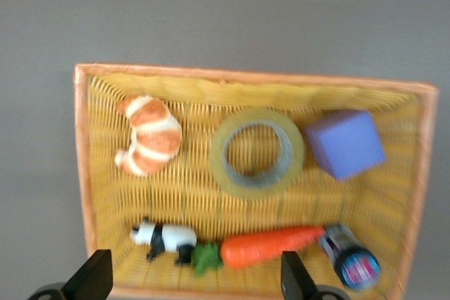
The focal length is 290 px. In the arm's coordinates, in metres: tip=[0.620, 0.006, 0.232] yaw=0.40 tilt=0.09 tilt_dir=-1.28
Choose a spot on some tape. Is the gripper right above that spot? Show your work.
Tape: pixel (272, 181)
Going straight down, the gripper lands at: (208, 174)
Gap right in the image ≈ 0.079 m
Gap up in the image ≈ -0.001 m
Image right, in the arm's axes = (cos(yaw), sin(yaw)) = (cos(0.40), sin(0.40)) = (0.921, 0.389)
Image up, in the arm's axes = (-sin(yaw), cos(yaw)) = (-0.389, 0.921)
Move = gap right · image right + gap up · image up = 0.079 · (0.921, 0.389) + (-0.001) · (-0.389, 0.921) = (0.073, 0.030) m
Target = tip + move = (0.620, 0.006) + (0.073, 0.030) = (0.693, 0.036) m
Distance to move = √(0.073² + 0.030²) = 0.079 m
Lined up (within 0.02 m)? 0.079 ≥ 0.02, so no
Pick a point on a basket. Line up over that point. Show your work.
Basket: pixel (379, 202)
Going straight down, the gripper lands at: (208, 174)
Gap right in the image ≈ 0.224 m
Gap up in the image ≈ -0.036 m
Image right, in the arm's axes = (cos(yaw), sin(yaw)) = (cos(0.40), sin(0.40)) = (0.921, 0.389)
Image up, in the arm's axes = (-sin(yaw), cos(yaw)) = (-0.389, 0.921)
Move = gap right · image right + gap up · image up = 0.224 · (0.921, 0.389) + (-0.036) · (-0.389, 0.921) = (0.220, 0.054) m
Target = tip + move = (0.620, 0.006) + (0.220, 0.054) = (0.840, 0.060) m
Distance to move = √(0.220² + 0.054²) = 0.227 m
Lined up before moving (within 0.02 m)? 0.227 ≥ 0.02, so no
